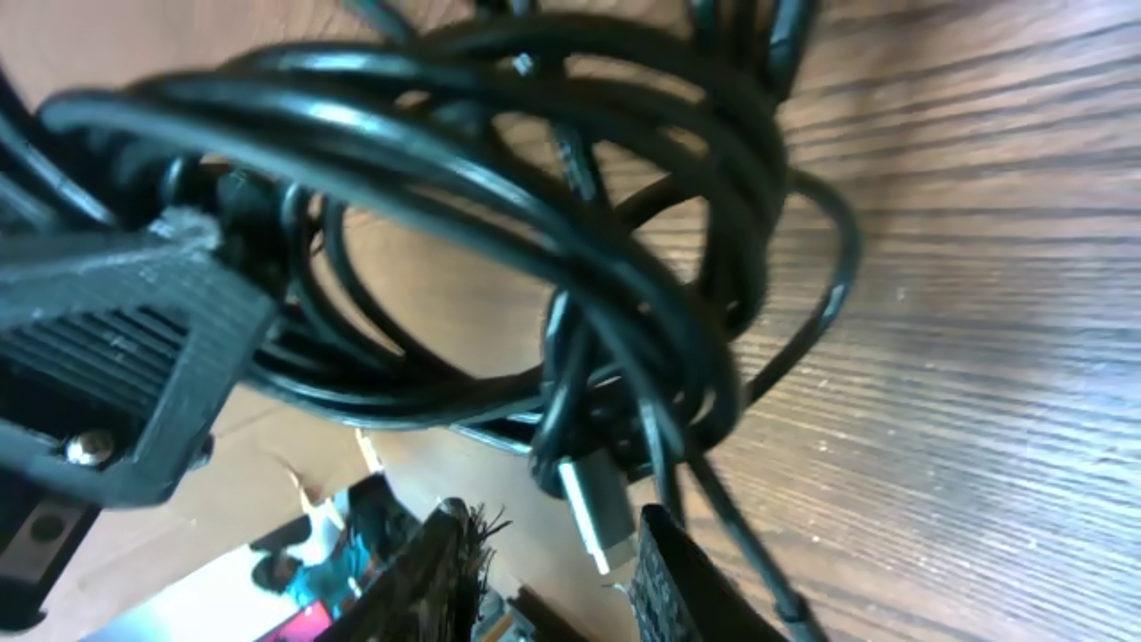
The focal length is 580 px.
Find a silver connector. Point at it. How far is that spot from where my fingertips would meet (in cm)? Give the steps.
Where the fingertips would meet: pixel (564, 531), depth ~ 9.5 cm
Silver connector: pixel (592, 478), depth ~ 10.3 cm
Forward = object depth - fingertip depth = 10.3 - 9.5 = 0.8 cm
Right of the fingertips ~ 0.5 cm
Down from the fingertips ~ -0.6 cm
Distance = sqrt(forward**2 + right**2 + down**2) = sqrt(0.8**2 + 0.5**2 + (-0.6)**2) = 1.1 cm
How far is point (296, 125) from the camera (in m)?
0.063
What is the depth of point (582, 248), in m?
0.072
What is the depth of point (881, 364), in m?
0.154
